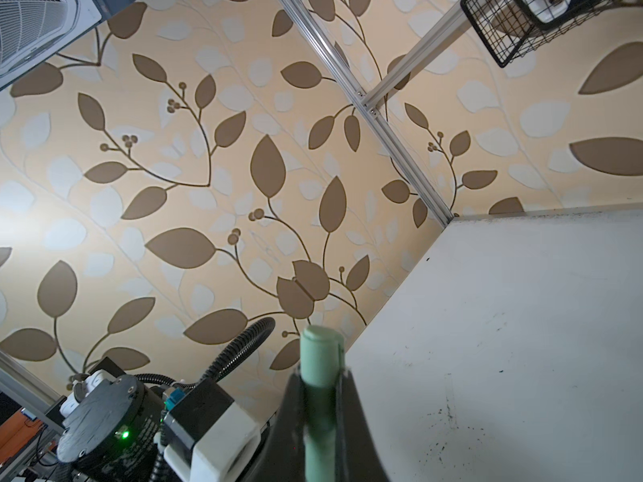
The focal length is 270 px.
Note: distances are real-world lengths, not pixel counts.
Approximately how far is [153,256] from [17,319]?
0.285 metres

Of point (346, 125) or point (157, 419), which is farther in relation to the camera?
point (346, 125)

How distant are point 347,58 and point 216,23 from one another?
0.351m

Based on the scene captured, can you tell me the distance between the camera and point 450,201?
0.827 metres

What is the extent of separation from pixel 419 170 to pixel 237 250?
1.908 ft

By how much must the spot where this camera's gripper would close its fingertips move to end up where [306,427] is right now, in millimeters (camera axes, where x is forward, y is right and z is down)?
(-6, -3, 9)

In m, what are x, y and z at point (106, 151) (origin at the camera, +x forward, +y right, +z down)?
(0.614, -0.498, -0.195)

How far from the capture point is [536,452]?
32.4 centimetres

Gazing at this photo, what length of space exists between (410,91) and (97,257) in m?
0.825

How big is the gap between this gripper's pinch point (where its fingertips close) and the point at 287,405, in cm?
2.1

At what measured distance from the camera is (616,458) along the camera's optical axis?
27.9 centimetres

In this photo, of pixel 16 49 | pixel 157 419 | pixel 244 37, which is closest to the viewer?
pixel 157 419

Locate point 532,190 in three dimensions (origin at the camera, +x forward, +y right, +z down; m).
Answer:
(0.602, 0.467, -0.105)

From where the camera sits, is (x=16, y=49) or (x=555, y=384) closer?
(x=555, y=384)

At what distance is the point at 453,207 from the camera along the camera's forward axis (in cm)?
83.9

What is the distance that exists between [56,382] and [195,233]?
0.422m

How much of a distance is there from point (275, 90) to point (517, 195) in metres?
0.659

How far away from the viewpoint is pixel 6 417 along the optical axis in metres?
0.664

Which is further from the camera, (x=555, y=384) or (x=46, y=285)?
(x=46, y=285)

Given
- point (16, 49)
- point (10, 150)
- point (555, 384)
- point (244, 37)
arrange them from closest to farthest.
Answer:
1. point (555, 384)
2. point (16, 49)
3. point (10, 150)
4. point (244, 37)

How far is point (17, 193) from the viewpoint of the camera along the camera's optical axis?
0.567 m

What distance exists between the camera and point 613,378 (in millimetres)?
322

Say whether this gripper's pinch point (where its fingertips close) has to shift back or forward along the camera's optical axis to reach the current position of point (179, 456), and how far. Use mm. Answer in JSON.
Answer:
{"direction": "forward", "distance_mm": 62}

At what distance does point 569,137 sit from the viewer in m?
0.478

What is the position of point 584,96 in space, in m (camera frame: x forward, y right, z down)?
(0.423, 0.412, -0.214)

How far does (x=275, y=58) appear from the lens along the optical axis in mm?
727

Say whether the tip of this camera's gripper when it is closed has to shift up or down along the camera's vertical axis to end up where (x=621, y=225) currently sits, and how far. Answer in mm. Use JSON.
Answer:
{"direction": "up", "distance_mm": 72}
